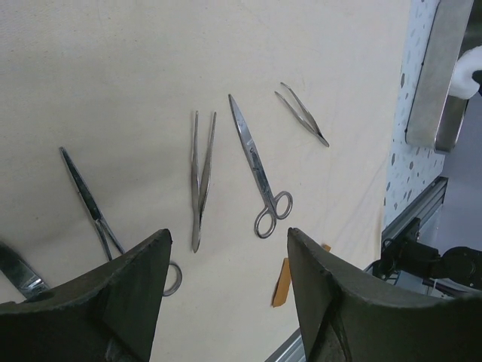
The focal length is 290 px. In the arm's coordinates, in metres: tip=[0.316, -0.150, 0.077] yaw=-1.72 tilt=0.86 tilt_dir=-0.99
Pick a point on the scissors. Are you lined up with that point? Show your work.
Scissors: pixel (248, 145)
Going straight down, the gripper lands at: (168, 197)
Gap right in the picture ≈ 0.071 m
Gap up in the picture ≈ 0.027 m
Picture right, in the arm's axes = (cos(yaw), sin(yaw)) = (cos(-1.72), sin(-1.72)) = (-0.149, -0.989)
Picture up, in the arm's axes = (-sin(yaw), cos(yaw)) = (0.989, -0.149)
Move = gap right × picture right + gap up × picture up = 0.071 × (-0.149, -0.989) + 0.027 × (0.989, -0.149) = (0.016, -0.074) m
Goal = tip + move = (0.316, -0.150) + (0.016, -0.074) = (0.332, -0.224) m
Distance to move = √(0.016² + (-0.074)²) = 0.076 m
Lined up (within 0.02 m)? 0.076 ≥ 0.02, so no
